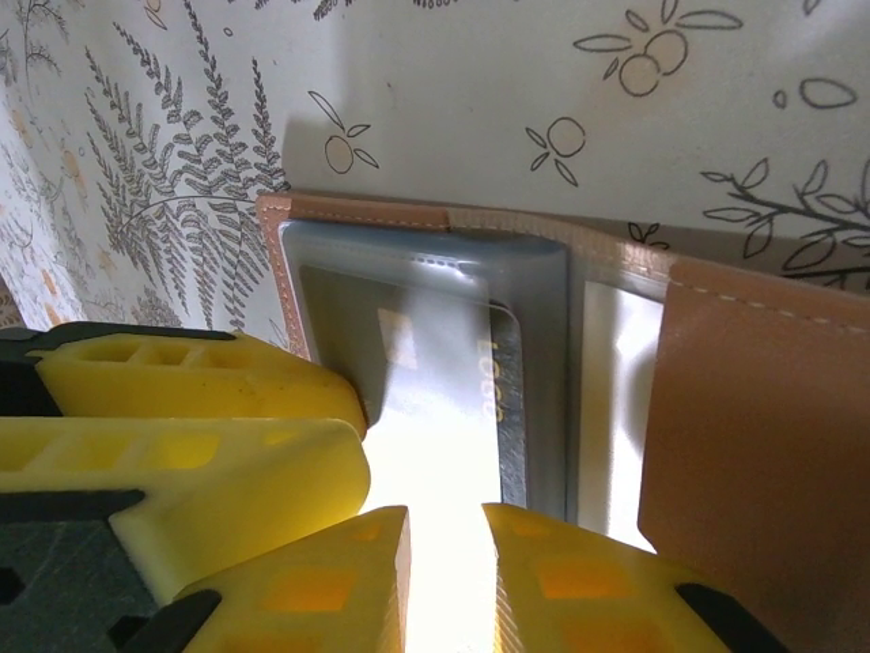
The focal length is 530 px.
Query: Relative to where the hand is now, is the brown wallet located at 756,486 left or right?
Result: right
